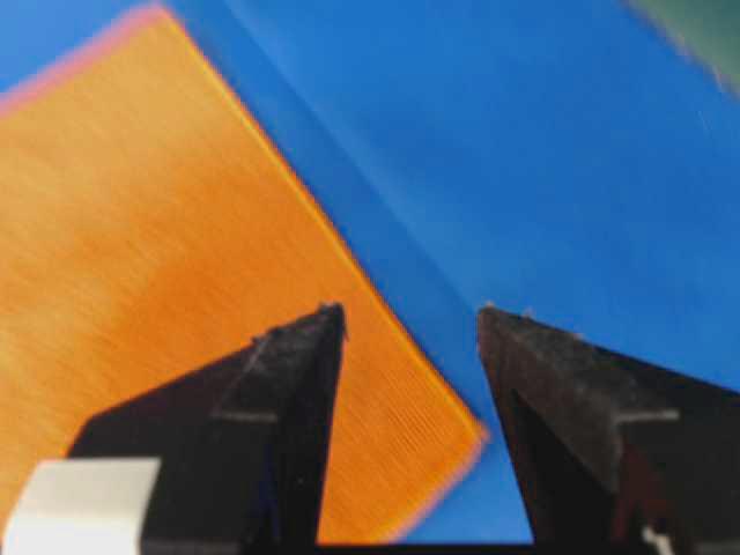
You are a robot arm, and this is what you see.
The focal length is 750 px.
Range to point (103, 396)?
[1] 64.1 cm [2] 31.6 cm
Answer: [2] 31.6 cm
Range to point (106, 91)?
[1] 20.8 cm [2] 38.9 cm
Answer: [2] 38.9 cm
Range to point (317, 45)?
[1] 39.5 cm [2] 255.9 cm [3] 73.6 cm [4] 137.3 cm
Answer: [1] 39.5 cm
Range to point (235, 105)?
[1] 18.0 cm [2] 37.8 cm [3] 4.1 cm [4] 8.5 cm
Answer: [2] 37.8 cm
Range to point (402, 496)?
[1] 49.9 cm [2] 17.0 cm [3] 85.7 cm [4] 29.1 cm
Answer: [4] 29.1 cm
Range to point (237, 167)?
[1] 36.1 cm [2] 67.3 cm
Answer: [1] 36.1 cm
